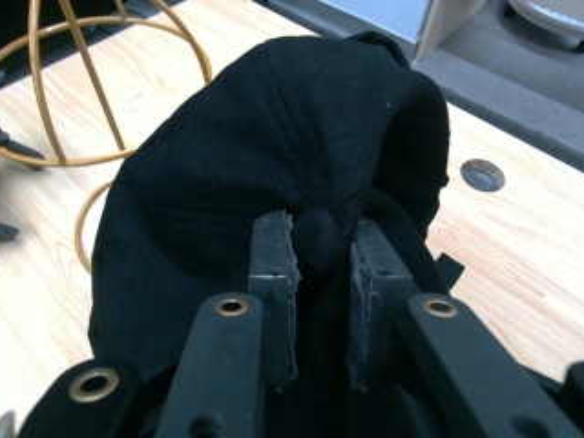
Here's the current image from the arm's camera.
Which is nearest the camera out of the point at <323, 143> and the point at <110, 99>? Answer: the point at <323, 143>
Which is nearest the camera out of the point at <568, 137> and the point at <287, 406>? Answer: the point at <287, 406>
Which is nearest the camera out of the point at <510, 223> and the point at <406, 351>? Answer: the point at <406, 351>
Depth estimate for the point at <323, 289>, please. (in centimeters) Answer: roughly 9.2 centimetres
What's the 3D distance the point at <287, 406> to the point at <406, 351>? (in centimeters) Answer: roughly 3.5 centimetres
Now find how far the point at <323, 143> is from the point at <323, 289>. (in centimeters) Answer: roughly 3.6 centimetres
From the point at <110, 99>, how far is the point at <568, 137>? (in centimeters) Answer: roughly 145.8 centimetres
